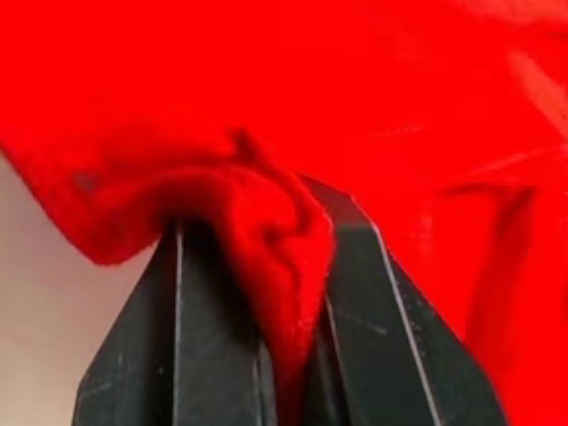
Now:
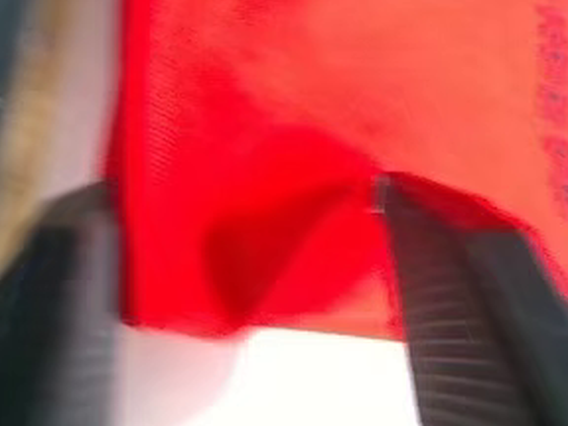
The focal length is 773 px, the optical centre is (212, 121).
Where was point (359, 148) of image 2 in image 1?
hidden
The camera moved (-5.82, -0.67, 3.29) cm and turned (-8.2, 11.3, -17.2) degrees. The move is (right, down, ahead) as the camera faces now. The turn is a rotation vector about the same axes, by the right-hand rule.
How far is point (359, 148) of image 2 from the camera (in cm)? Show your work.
Match in image 1: hidden, so can't triangulate
Depth by eye ~ 11.3 cm
